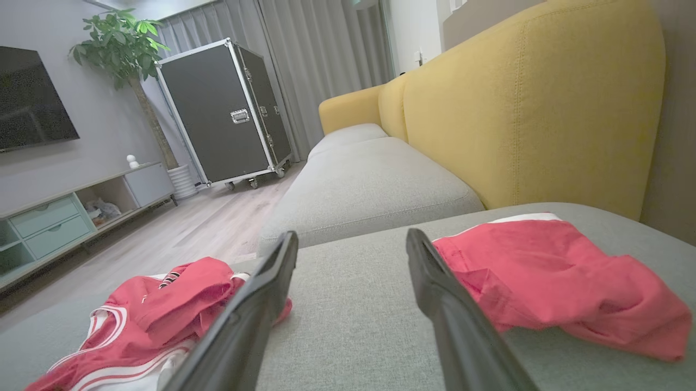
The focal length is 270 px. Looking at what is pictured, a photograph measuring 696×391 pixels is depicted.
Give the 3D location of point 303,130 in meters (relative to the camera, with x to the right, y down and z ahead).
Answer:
(-0.593, -1.157, 3.566)

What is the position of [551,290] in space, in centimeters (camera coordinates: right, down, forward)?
(14.4, 5.3, 18.7)

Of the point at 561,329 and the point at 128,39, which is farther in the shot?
the point at 128,39

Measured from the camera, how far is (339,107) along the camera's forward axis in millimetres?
2664

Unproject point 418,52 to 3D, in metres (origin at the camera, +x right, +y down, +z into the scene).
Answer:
(0.551, -1.281, 2.070)

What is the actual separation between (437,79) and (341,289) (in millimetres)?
811

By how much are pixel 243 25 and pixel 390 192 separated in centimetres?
359.0

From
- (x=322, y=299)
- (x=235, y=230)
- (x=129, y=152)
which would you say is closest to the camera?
(x=322, y=299)

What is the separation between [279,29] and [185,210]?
238.2 centimetres

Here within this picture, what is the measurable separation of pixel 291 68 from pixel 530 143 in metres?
3.439

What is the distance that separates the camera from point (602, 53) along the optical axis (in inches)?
17.16

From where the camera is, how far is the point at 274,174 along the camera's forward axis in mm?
3129

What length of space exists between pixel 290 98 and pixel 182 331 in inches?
142.49

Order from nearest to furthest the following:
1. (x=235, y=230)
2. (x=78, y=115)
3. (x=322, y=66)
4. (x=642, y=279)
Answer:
(x=642, y=279), (x=235, y=230), (x=78, y=115), (x=322, y=66)

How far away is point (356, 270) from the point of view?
34.6cm

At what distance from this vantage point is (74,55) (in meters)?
2.299

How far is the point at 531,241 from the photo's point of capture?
0.263m

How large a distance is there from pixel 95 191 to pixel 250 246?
1.945 meters

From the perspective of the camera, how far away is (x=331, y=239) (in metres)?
0.618

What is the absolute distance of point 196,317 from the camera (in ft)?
0.814

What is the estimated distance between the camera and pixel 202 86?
2.339 meters

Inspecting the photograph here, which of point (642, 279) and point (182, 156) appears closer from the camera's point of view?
point (642, 279)

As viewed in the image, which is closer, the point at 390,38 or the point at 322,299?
the point at 322,299
